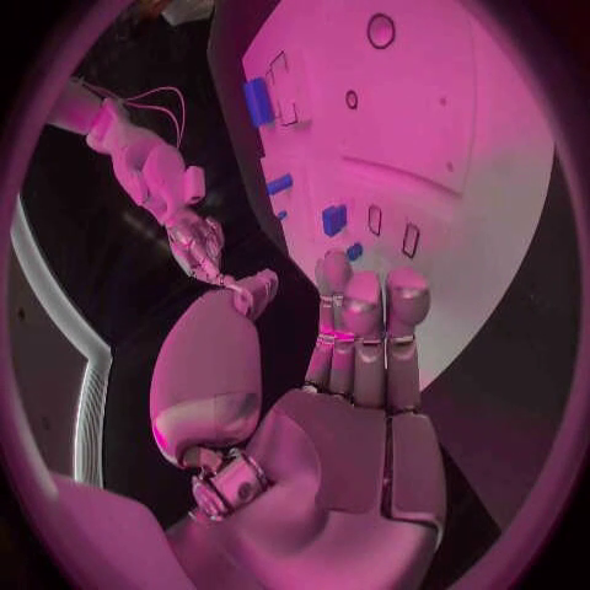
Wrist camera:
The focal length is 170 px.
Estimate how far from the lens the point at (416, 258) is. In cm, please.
Roughly 11.6 centimetres
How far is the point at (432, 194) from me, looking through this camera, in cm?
Roughly 8.5 centimetres
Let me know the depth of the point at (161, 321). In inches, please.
Roughly 35.0 inches
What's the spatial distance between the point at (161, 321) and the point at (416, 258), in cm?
Roughly 125.7 centimetres
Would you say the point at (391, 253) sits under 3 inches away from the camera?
No
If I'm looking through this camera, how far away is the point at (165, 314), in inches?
Roughly 36.2 inches
